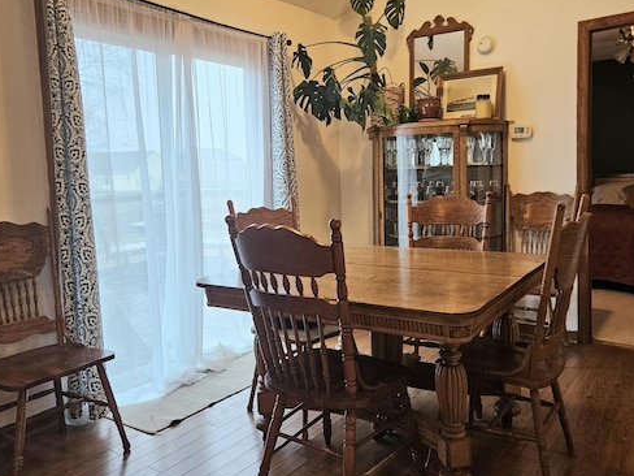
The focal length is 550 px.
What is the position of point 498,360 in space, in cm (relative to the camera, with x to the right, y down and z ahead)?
(68, 46, 206)

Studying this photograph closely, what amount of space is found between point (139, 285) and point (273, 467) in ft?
4.23

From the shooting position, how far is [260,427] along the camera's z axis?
250 centimetres

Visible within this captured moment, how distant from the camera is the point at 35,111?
2616mm

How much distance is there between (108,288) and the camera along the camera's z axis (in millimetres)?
2882

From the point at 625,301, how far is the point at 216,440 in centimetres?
369

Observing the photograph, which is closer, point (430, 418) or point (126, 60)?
point (430, 418)

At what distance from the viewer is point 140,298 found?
3043 mm

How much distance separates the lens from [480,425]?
211cm

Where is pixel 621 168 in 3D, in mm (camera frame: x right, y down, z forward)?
(3601, -821, 6412)

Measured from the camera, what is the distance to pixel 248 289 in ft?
6.16

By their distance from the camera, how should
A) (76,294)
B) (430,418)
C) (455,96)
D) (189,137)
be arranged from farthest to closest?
(455,96)
(189,137)
(76,294)
(430,418)

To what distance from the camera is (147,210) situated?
3.04 meters

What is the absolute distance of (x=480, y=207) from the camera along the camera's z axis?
2.89 m

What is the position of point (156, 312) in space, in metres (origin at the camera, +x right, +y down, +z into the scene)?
(-0.89, 0.41, 3.11)

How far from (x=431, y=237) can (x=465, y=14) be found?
1915mm

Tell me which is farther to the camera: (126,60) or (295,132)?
(295,132)

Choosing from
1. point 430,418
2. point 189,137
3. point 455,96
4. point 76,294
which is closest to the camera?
point 430,418

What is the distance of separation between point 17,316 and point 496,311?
81.4 inches

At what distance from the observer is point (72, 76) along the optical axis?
8.42 feet

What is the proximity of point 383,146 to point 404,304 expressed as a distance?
2.66 meters

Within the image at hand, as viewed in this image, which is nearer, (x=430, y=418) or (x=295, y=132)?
(x=430, y=418)

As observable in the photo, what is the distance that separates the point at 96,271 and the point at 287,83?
1.92 metres
